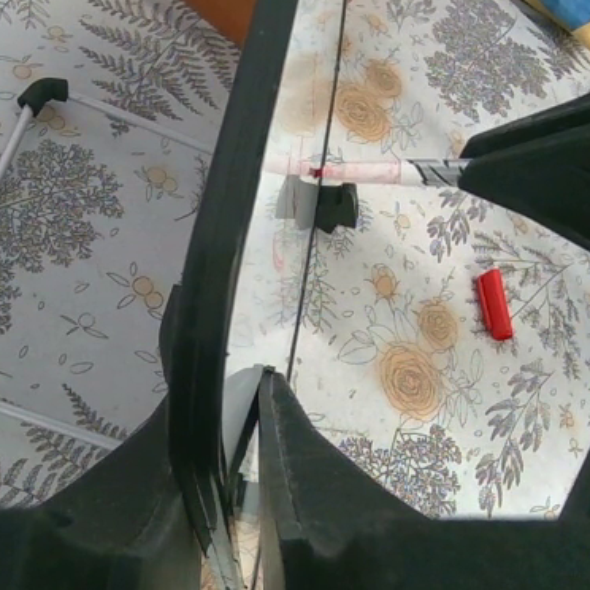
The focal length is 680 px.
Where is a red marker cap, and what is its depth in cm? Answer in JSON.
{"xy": [489, 283], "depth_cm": 39.1}
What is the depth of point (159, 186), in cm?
32.7
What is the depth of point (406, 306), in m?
0.366
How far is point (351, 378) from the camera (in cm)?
33.1
